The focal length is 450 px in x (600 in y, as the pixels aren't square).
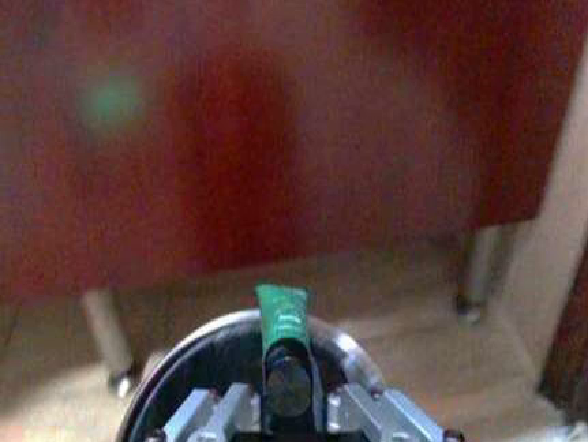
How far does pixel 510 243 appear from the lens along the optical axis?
2.232ft

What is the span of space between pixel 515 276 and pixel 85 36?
0.631 metres

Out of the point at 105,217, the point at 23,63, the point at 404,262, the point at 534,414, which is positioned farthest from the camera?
the point at 404,262

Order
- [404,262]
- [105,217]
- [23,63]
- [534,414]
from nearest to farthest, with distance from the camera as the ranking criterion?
[23,63], [105,217], [534,414], [404,262]

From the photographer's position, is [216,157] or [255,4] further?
[216,157]

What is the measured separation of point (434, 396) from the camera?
666 millimetres

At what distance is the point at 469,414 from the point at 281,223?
348mm

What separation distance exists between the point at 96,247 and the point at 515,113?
1.704 ft

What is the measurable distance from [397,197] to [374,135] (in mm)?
75

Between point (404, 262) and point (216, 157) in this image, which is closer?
point (216, 157)

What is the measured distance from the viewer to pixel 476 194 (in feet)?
1.915

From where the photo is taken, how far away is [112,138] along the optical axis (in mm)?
481

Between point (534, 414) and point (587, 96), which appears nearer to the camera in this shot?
point (587, 96)

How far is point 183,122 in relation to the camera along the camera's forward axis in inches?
19.08

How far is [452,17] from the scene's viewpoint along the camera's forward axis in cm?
48.2

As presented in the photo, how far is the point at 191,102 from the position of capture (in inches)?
18.79

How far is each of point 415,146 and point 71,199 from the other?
409 mm

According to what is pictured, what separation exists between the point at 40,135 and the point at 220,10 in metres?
0.223

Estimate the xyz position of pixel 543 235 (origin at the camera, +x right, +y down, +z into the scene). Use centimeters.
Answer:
(33.5, 1.5, 61.4)

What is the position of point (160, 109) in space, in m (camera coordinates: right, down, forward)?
(-0.145, -0.091, 0.476)

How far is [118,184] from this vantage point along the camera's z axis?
505mm

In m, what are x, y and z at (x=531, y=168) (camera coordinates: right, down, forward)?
(0.298, -0.049, 0.577)

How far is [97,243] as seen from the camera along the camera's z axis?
533mm
